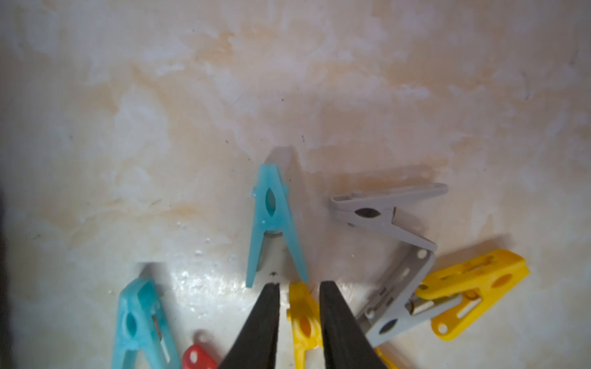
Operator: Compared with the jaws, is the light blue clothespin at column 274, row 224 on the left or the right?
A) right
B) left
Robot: B
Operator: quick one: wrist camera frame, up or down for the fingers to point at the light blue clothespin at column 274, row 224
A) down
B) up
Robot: B
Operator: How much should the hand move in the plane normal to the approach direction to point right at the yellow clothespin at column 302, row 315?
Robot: Left by 0.2 centimetres / down by 1.1 centimetres
